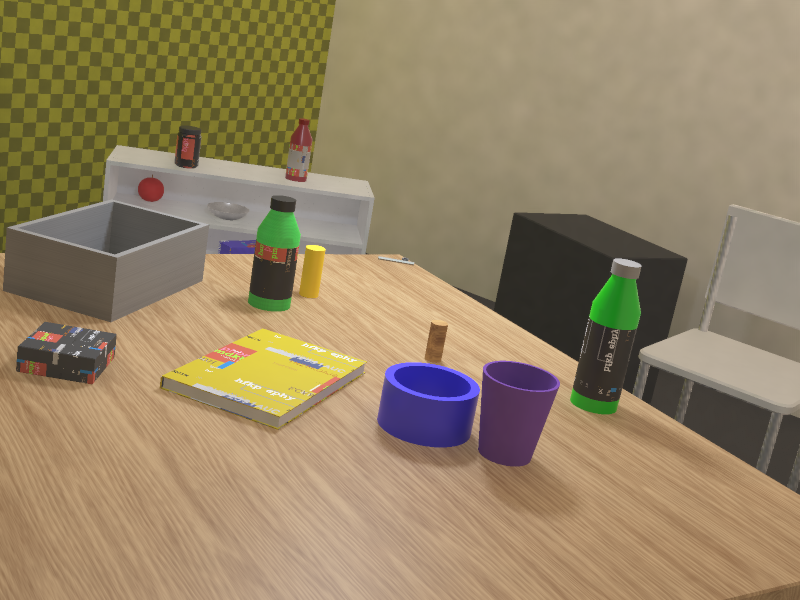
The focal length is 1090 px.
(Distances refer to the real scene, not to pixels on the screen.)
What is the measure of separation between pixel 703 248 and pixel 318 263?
122.63 inches

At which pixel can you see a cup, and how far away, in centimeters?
(514, 410), 99.7 centimeters

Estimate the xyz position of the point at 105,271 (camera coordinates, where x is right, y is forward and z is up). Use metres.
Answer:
(-0.319, 1.186, 0.031)

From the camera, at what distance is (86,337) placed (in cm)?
107.6

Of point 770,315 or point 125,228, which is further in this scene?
point 770,315

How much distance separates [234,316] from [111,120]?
331.7cm

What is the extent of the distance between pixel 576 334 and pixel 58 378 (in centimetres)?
288.7

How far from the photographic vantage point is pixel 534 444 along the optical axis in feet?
3.36

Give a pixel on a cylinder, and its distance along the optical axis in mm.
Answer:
(436, 341), 1243 mm

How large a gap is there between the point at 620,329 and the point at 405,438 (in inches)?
10.92

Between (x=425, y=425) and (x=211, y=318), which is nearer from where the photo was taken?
(x=425, y=425)

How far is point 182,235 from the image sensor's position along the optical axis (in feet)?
4.29

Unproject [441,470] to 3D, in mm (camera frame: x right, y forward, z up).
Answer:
(37, 989, -154)

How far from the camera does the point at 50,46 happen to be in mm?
4052

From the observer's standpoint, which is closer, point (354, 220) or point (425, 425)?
point (425, 425)

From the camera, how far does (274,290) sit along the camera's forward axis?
1.32m

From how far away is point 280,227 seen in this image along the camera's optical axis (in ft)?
4.26

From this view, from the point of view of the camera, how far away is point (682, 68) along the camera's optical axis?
417.7 cm

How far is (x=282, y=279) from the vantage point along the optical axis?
1316 mm
